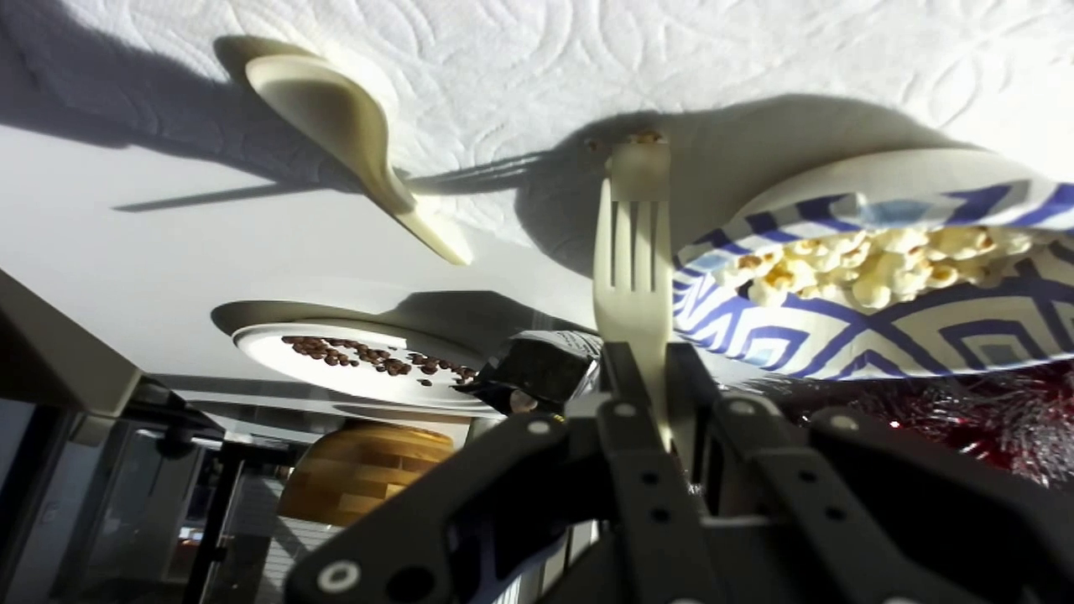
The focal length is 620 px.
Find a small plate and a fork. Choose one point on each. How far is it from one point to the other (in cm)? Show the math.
Small plate: pixel (356, 380), depth ≈ 55.6 cm
Fork: pixel (632, 252), depth ≈ 17.9 cm
Difference in the image plane ≈ 21.1 cm
Depth difference = 55.6 - 17.9 = 37.7 cm
Total distance = √(difference in the image plane² + depth difference²) = √(21.1² + 37.7²) = 43.2 cm
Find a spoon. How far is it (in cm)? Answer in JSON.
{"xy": [319, 99], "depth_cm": 18.4}
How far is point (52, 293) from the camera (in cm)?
44.4
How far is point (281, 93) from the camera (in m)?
0.180
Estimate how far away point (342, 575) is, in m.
0.083
